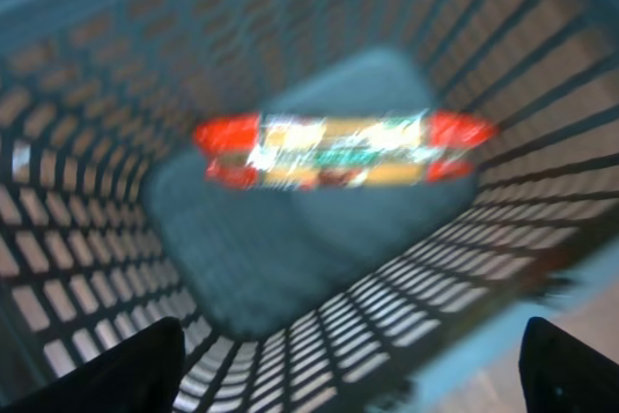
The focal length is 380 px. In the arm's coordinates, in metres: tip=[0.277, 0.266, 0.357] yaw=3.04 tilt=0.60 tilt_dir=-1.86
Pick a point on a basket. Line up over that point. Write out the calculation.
Basket: pixel (325, 286)
Where the gripper would land: (305, 273)
Error right in the image ≈ 0.023 m
Error up in the image ≈ -0.014 m
Image right, in the arm's axes = (cos(yaw), sin(yaw)) = (cos(3.04), sin(3.04)) = (-0.995, 0.101)
Image up, in the arm's axes = (-sin(yaw), cos(yaw)) = (-0.101, -0.995)
Move = error right × image right + error up × image up = 0.023 × (-0.995, 0.101) + (-0.014) × (-0.101, -0.995) = (-0.021, 0.016) m
Goal = tip + move = (0.277, 0.266) + (-0.021, 0.016) = (0.256, 0.282) m
Distance to move = √((-0.021)² + 0.016²) = 0.026 m
Lined up before moving (within 0.02 m)? 0.026 ≥ 0.02, so no
